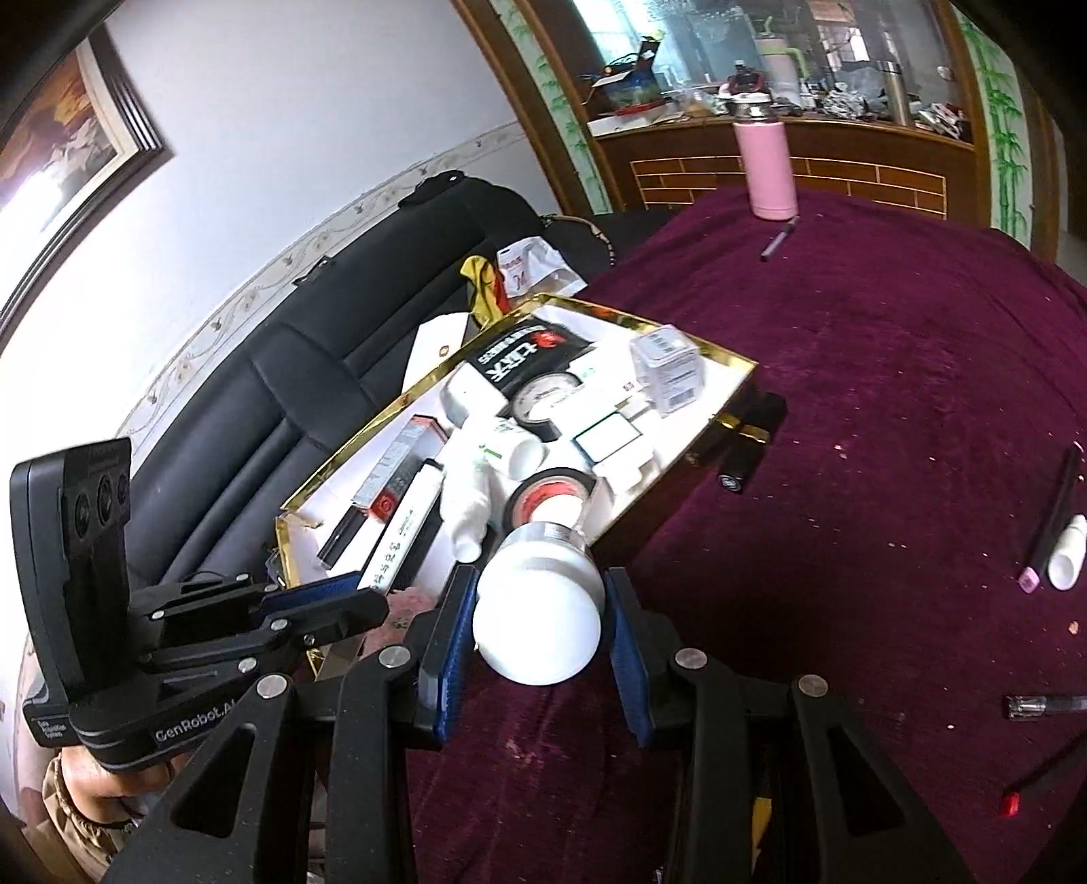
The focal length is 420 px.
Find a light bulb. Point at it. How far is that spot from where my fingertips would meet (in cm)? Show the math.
Where the fingertips would meet: pixel (541, 583), depth ~ 12.9 cm
Light bulb: pixel (539, 612), depth ~ 9.0 cm
Forward = object depth - fingertip depth = 9.0 - 12.9 = -3.9 cm
Right of the fingertips ~ -0.1 cm
Down from the fingertips ~ -0.4 cm
Straight-line distance = sqrt(forward**2 + right**2 + down**2) = sqrt((-3.9)**2 + (-0.1)**2 + (-0.4)**2) = 3.9 cm
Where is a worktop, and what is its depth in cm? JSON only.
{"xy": [883, 407], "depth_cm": 20.8}
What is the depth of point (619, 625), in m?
0.094
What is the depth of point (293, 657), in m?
0.122
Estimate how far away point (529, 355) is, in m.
0.326
